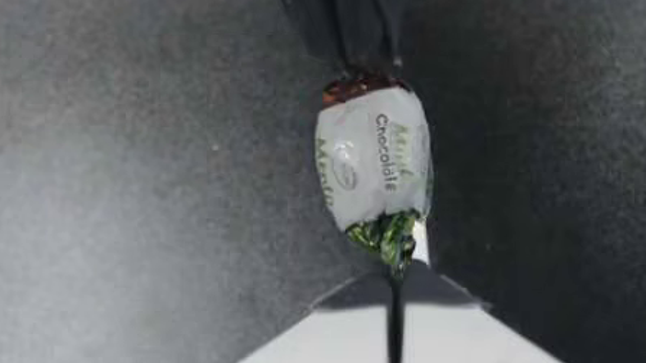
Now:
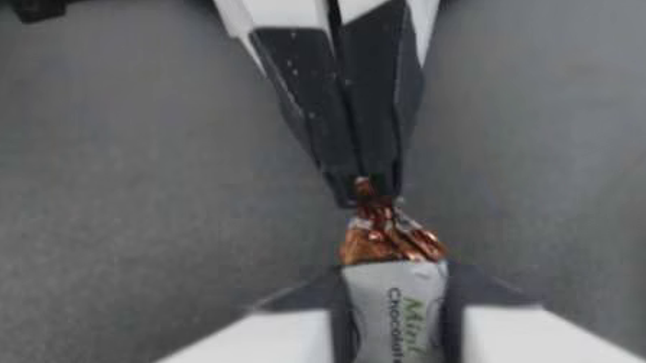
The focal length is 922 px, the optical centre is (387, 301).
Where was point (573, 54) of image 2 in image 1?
out of view
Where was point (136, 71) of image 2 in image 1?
out of view
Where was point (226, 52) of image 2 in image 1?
out of view
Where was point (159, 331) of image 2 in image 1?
[184, 10]
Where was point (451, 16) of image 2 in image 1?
out of view
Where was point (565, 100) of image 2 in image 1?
out of view
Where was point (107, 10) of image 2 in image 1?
out of view
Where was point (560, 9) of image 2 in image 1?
out of view
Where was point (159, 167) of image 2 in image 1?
out of view
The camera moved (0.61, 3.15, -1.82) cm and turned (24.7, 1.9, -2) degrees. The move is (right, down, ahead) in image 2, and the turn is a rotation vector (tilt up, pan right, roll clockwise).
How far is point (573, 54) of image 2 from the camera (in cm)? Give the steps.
Match in image 1: out of view, so can't triangulate
Depth by eye ≈ 49.4 cm
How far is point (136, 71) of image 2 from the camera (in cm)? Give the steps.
Match in image 1: out of view, so can't triangulate
Depth by eye ≈ 49.9 cm
